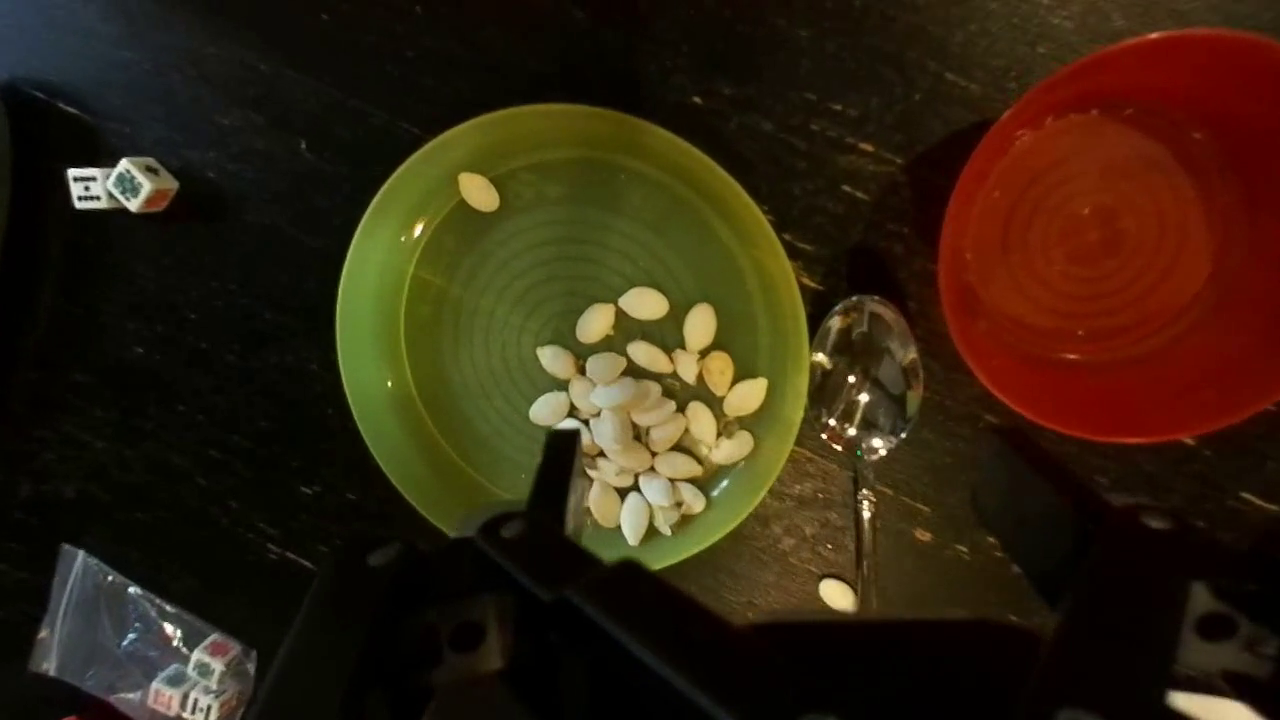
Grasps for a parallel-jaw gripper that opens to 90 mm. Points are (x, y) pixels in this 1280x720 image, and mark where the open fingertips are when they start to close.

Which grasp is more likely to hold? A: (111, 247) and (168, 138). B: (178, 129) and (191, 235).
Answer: A

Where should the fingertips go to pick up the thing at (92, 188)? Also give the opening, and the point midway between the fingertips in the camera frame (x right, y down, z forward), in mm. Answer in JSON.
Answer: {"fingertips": [[123, 140], [148, 232]], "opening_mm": 39, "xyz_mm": [-217, -76, 313]}

